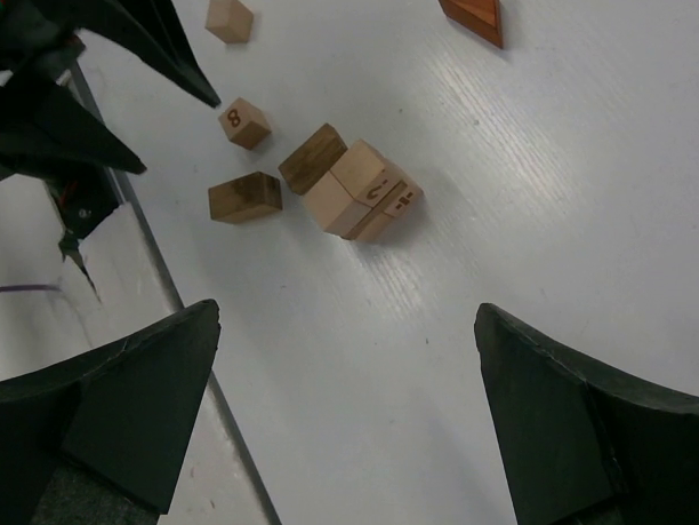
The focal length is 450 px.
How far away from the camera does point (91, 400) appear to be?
0.083m

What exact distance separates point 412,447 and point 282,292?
167 mm

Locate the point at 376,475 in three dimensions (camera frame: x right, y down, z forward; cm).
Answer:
(2.1, 16.4, 34.7)

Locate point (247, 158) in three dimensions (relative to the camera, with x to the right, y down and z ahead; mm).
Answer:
(-98, -100, 431)

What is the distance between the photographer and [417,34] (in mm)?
360

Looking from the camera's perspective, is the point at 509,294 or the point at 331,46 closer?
the point at 509,294

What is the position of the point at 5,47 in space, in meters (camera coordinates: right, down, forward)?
(-0.177, -0.111, 0.232)

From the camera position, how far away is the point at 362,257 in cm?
36.7

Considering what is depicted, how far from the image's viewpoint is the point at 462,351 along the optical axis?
32.5 cm

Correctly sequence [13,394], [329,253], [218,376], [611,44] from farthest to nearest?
[218,376] > [329,253] > [611,44] > [13,394]

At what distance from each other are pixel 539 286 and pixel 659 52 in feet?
0.559

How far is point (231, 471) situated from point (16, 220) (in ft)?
1.548

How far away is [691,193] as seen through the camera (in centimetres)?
26.8

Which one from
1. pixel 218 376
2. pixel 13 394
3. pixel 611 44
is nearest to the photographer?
pixel 13 394

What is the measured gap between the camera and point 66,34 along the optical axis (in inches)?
10.60

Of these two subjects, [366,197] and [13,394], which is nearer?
[13,394]

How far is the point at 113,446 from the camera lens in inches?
3.56

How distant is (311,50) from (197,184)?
0.568ft

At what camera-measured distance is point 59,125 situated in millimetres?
291

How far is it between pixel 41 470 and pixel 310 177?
327 millimetres

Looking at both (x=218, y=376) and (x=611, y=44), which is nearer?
(x=611, y=44)

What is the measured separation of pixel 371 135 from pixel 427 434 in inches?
9.40

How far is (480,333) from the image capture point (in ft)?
0.470
